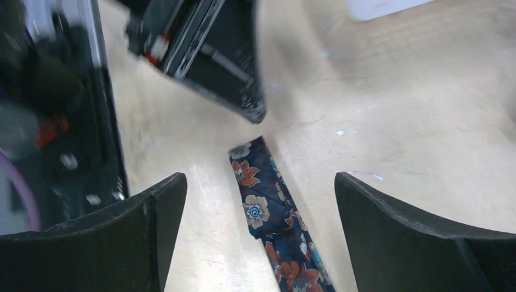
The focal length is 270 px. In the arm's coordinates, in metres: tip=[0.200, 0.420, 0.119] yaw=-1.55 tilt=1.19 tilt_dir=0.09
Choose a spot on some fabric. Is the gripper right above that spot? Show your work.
Fabric: pixel (274, 221)
Going straight down, the gripper lands at: (277, 195)
Gap right in the image ~ -0.002 m
Gap up in the image ~ -0.022 m
Image right, in the arm's axes = (cos(yaw), sin(yaw)) = (cos(-1.55), sin(-1.55)) = (0.021, -1.000)
Image up, in the arm's axes = (-sin(yaw), cos(yaw)) = (1.000, 0.021)
Move = gap right * image right + gap up * image up = -0.002 * (0.021, -1.000) + (-0.022) * (1.000, 0.021) = (-0.022, 0.002) m
Goal = tip + move = (0.200, 0.420) + (-0.022, 0.002) = (0.178, 0.422) m
Length of the move = sqrt((-0.022)**2 + 0.002**2) = 0.022 m
Lined up (within 0.02 m)? 0.022 >= 0.02, so no
